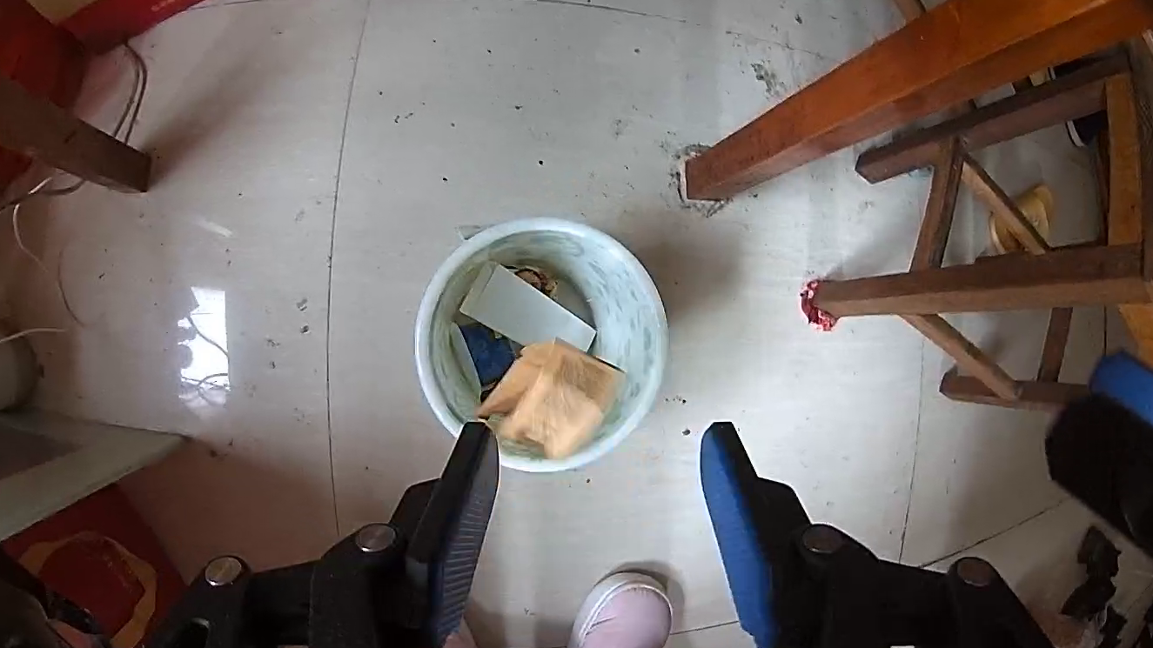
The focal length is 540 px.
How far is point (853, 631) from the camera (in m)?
0.053
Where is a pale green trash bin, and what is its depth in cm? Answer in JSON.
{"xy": [643, 300], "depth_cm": 40.0}
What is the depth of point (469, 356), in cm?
46.7
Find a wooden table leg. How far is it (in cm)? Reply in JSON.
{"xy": [904, 74], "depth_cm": 25.9}
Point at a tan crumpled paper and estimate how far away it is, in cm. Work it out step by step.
Position in the image: (552, 400)
Opposite edges: (505, 373), (599, 428)
Apparent size = √((599 − 505)² + (428 − 373)²) = 109 px
True size ≈ 8.4 cm
Distance from the camera = focal length × true size / apparent size = 540 × 8.4 / 109 = 41.6 cm
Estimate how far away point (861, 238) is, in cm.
66.4
